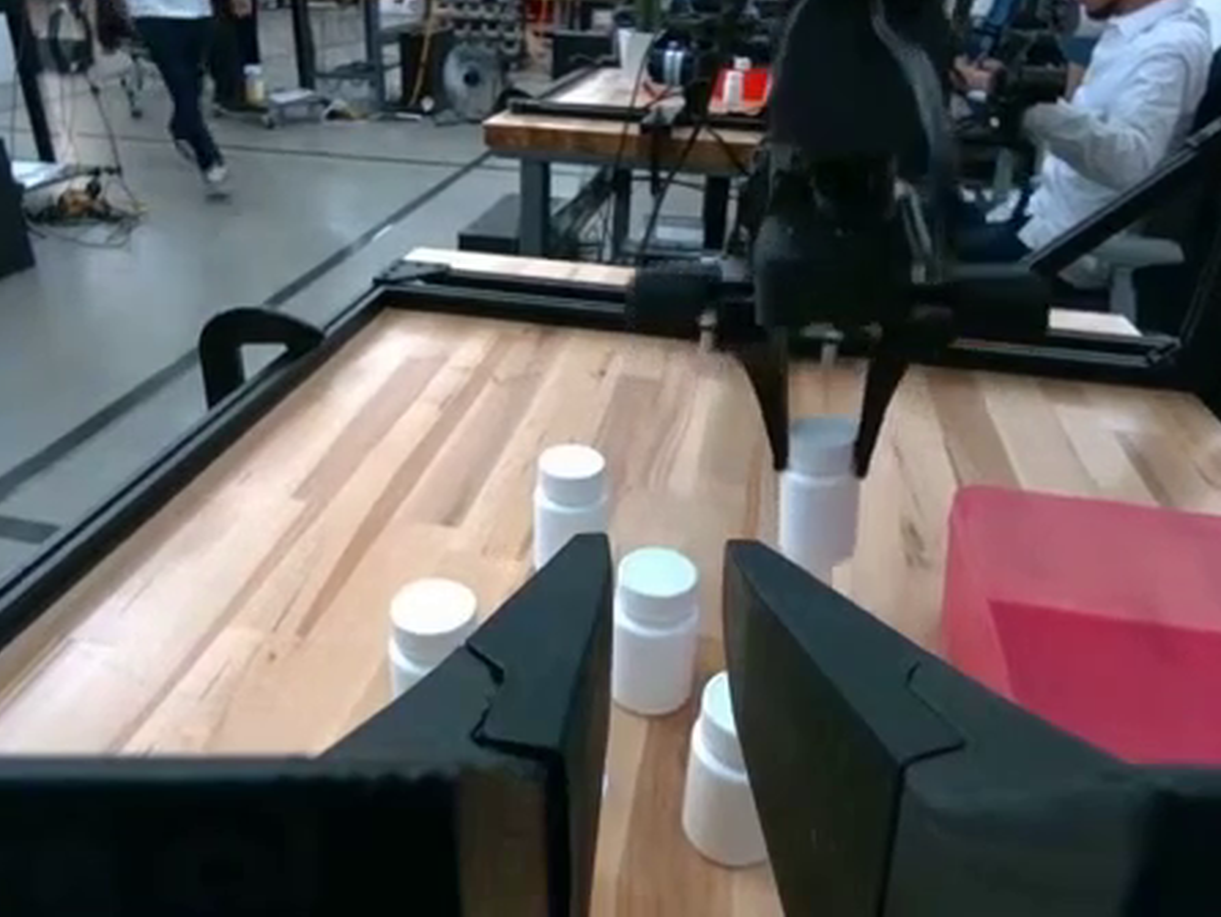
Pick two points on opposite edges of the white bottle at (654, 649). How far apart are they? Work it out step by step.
Actual size ~ 7.7 cm
Edges: (654, 548), (654, 713)
Size in the image = 713 - 548 = 165 px
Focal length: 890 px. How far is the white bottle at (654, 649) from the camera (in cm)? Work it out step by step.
Depth = focal length * actual size / size in the image = 890 * 7.7 / 165 = 41.5 cm
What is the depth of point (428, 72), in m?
5.171
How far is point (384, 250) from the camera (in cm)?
355.1
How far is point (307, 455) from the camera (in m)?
0.607
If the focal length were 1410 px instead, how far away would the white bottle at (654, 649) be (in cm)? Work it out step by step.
Depth = focal length * actual size / size in the image = 1410 * 7.7 / 165 = 65.8 cm
